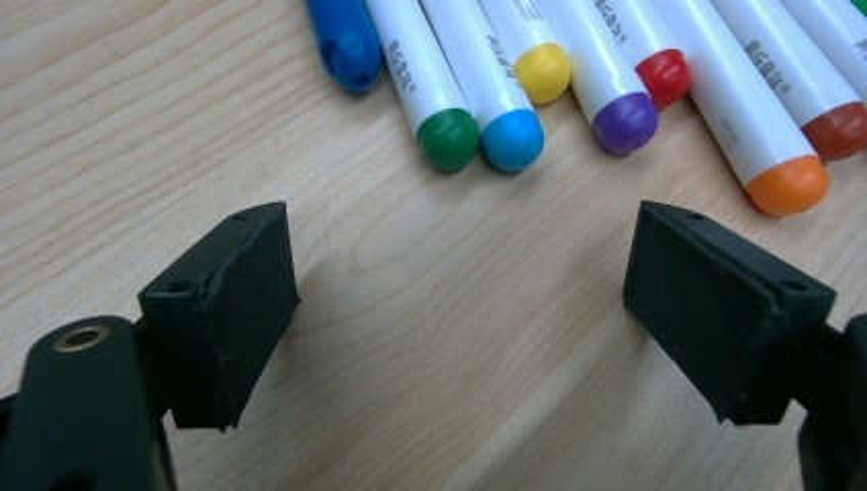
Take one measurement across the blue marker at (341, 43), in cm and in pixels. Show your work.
Physical size ≈ 1.6 cm
Opposite edges: (319, 50), (376, 34)
Size in the image = √((376 − 319)² + (50 − 34)²) = 59 px
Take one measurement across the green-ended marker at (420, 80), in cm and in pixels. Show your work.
Physical size ≈ 1.5 cm
Opposite edges: (397, 92), (449, 68)
Size in the image = √((449 − 397)² + (92 − 68)²) = 57 px
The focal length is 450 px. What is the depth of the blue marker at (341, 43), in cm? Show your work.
Depth = focal length × physical size / size in the image = 450 × 1.6 / 59 = 12.2 cm
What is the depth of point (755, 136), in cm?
10.6
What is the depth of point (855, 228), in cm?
10.9
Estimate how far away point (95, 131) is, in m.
0.121
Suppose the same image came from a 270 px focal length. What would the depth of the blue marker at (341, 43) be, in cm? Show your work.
Depth = focal length × physical size / size in the image = 270 × 1.6 / 59 = 7.3 cm
